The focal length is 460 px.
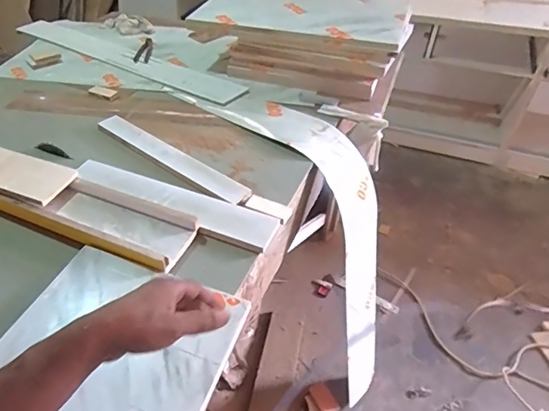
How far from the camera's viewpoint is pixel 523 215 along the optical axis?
254.9 cm

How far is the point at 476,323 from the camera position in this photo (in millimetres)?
1954

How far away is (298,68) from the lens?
166.0 centimetres

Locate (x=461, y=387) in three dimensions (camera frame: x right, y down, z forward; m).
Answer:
(0.651, 0.645, 1.769)

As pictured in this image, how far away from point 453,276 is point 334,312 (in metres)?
0.59

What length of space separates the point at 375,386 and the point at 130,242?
3.757ft

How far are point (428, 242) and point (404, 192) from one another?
0.38 m

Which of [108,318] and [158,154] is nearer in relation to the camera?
[108,318]

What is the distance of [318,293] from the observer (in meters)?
2.05

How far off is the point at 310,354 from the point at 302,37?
115.4 cm

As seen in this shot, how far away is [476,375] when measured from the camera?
1.80 meters

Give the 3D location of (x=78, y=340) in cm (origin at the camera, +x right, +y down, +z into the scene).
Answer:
(-16.9, 11.6, 37.5)

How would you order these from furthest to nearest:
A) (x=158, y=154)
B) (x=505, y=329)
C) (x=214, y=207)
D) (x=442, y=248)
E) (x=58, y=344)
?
(x=442, y=248), (x=505, y=329), (x=158, y=154), (x=214, y=207), (x=58, y=344)

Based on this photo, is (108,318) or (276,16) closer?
(108,318)

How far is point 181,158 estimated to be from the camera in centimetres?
125.9

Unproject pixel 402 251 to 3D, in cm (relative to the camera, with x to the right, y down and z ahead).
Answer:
(59.1, 21.4, 228.8)

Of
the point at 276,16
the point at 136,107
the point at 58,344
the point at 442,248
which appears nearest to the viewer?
the point at 58,344

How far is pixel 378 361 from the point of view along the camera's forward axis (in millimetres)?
1807

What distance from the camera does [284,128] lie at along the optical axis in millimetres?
1417

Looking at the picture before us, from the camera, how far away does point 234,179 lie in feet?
3.96

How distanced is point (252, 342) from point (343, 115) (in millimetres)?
925

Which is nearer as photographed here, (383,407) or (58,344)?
(58,344)

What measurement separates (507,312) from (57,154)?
1797mm
